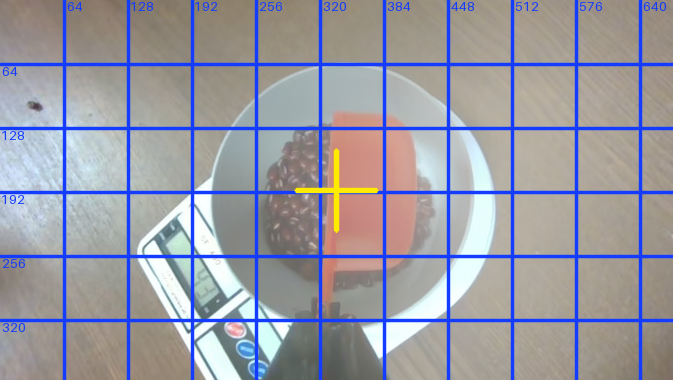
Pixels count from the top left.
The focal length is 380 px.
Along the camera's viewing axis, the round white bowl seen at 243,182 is 19.7 cm out.
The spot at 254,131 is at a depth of 19.3 cm.
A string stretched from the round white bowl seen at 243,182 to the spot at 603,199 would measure 21.1 cm.
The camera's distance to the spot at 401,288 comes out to 18.1 cm.
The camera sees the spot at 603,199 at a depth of 22.8 cm.
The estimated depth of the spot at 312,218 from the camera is 20.2 cm.
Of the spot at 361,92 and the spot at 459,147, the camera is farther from the spot at 361,92.
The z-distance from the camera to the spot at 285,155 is 21.4 cm.
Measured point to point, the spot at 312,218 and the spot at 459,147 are 8.2 cm apart.
